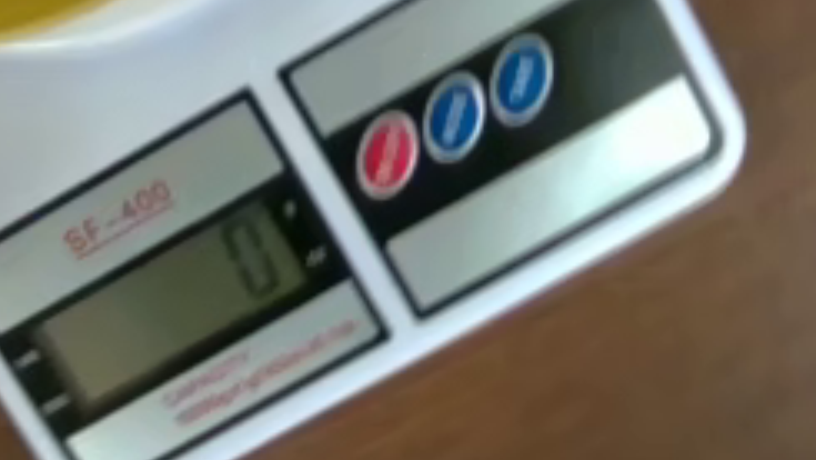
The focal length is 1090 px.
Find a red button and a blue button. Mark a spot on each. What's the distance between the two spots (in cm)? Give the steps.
Red button: pixel (391, 131), depth ≈ 20.4 cm
Blue button: pixel (524, 58), depth ≈ 20.2 cm
Offset in the image plane ≈ 2.8 cm
Depth offset = 20.4 - 20.2 = 0.2 cm
Total distance = √(offset in the image plane² + depth offset²) = √(2.8² + 0.2²) = 2.8 cm
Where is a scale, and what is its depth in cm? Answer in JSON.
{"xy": [228, 198], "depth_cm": 20.6}
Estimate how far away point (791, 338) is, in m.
0.221
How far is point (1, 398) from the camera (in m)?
0.212
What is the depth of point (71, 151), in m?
0.205
